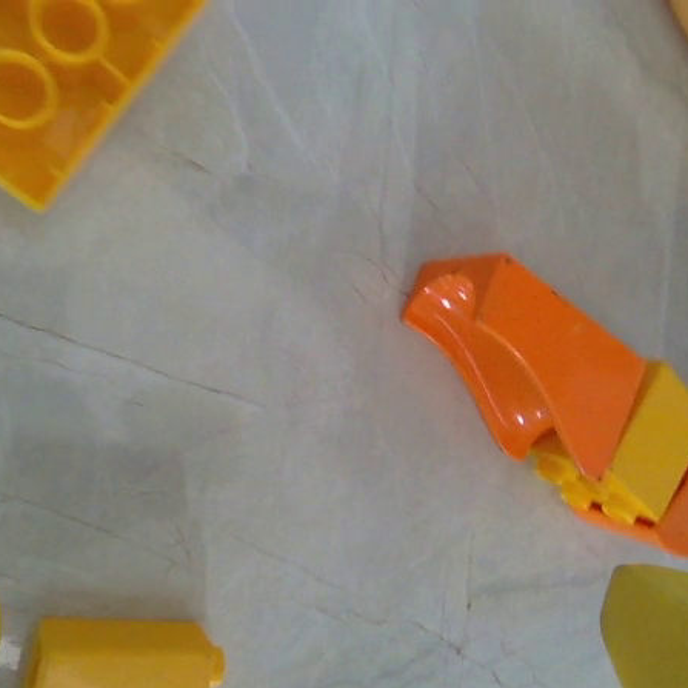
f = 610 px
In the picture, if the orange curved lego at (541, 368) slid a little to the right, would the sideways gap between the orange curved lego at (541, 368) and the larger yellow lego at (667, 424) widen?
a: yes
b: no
b: no
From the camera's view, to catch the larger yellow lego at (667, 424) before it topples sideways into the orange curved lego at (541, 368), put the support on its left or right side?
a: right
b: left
b: left
